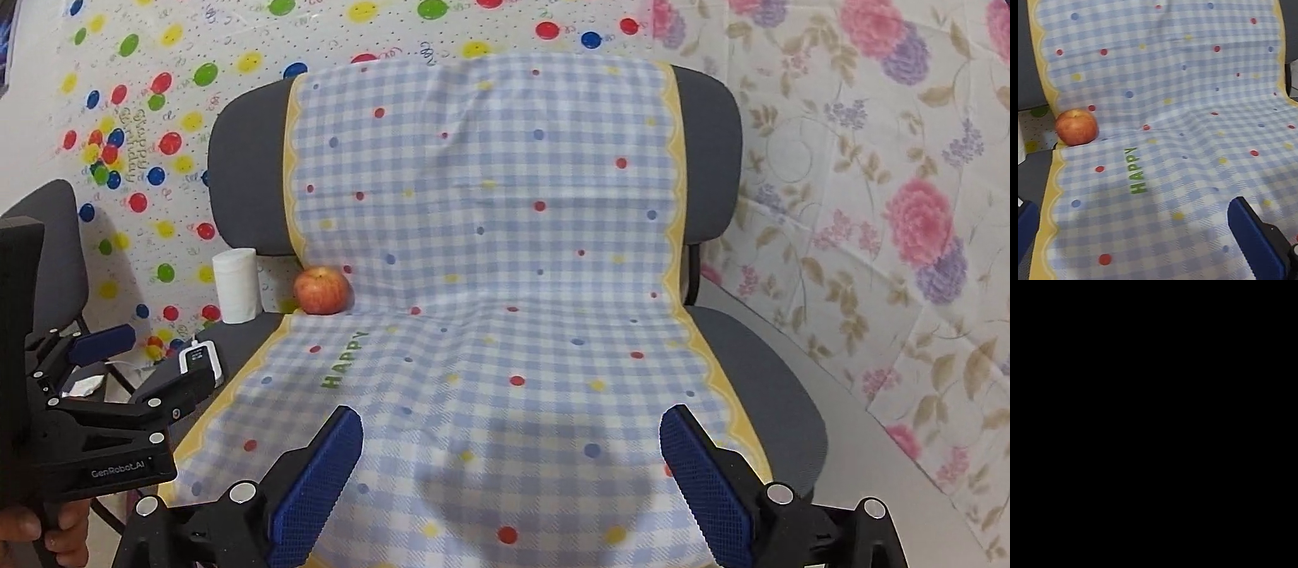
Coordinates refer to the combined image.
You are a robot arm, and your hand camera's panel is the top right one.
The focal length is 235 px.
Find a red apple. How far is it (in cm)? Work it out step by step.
Position in the image: (1077, 126)
Edges: (1056, 132), (1096, 122)
Apparent size = sqrt((1096 - 1056)^2 + (132 - 122)^2) = 41 px
Real size: about 8.2 cm
Distance from the camera = focal length * real size / apparent size = 235 * 8.2 / 41 = 47.0 cm
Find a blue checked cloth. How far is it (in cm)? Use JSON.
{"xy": [1172, 109], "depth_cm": 51.6}
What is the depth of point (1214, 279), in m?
0.210
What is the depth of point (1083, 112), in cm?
45.9
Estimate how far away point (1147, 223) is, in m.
0.282
